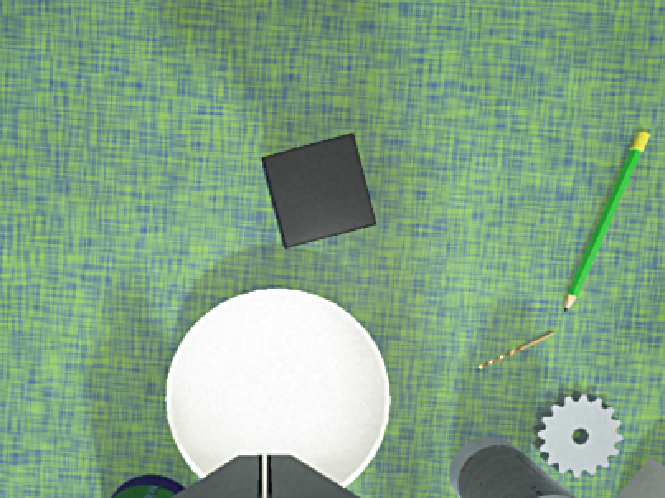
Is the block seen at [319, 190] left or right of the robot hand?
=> Right
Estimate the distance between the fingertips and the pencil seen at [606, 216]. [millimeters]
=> Roughly 288 millimeters
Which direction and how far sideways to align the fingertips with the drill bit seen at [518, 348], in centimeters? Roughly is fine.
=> 17 centimeters to the right
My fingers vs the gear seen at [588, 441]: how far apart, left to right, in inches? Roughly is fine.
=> 8 inches to the right
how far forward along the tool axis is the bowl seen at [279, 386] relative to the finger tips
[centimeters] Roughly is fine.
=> Roughly 17 centimeters
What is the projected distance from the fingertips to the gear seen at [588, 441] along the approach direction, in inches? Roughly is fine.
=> Roughly 6 inches
